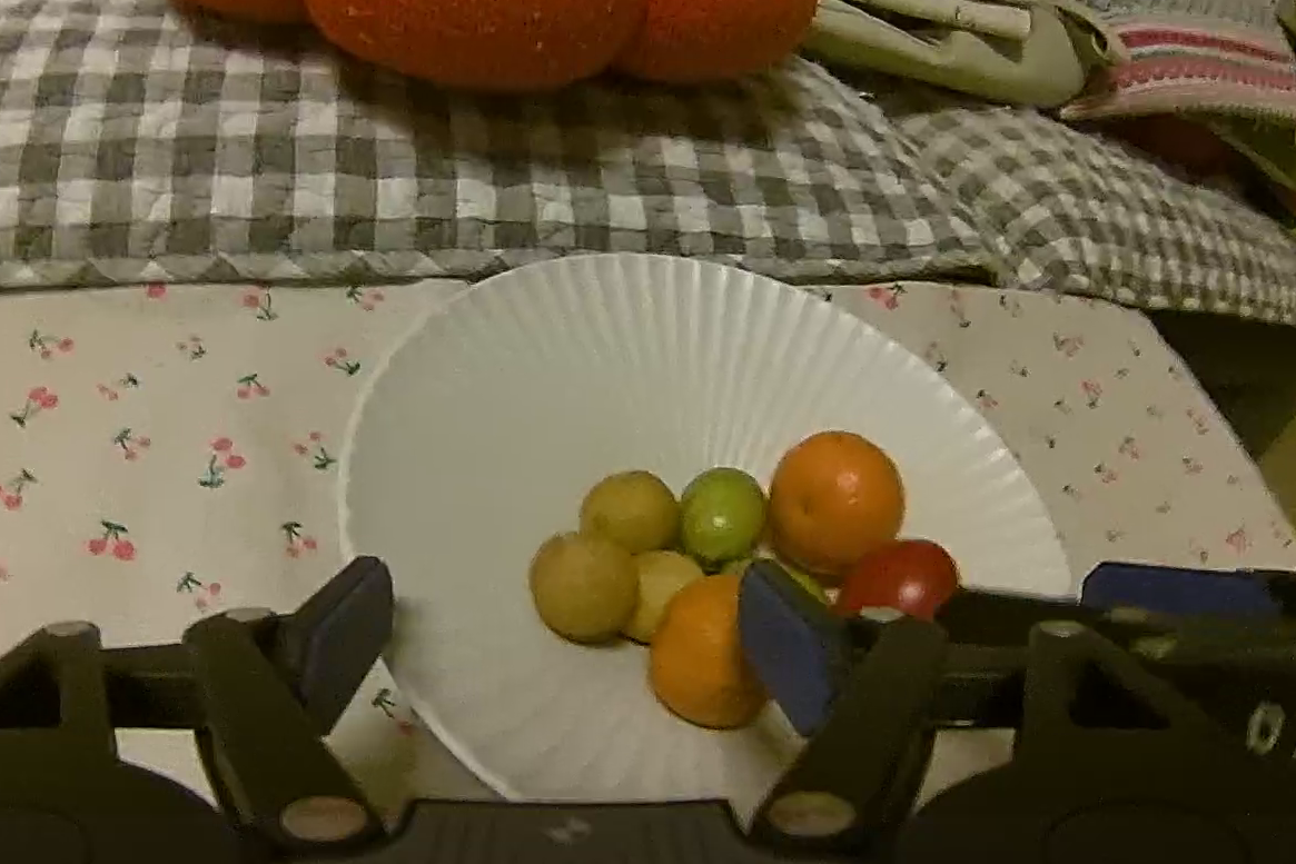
(1) Mirror the photo across its vertical centre line. From the yellow-brown fruit near (583,585), which way is the red tomato near (899,576) now, right or left?
Solution: left
(2) Quick one: tapping the yellow-brown fruit near (583,585) to move it nearer the red tomato near (899,576). left or right side, as seen in the image?
Solution: left
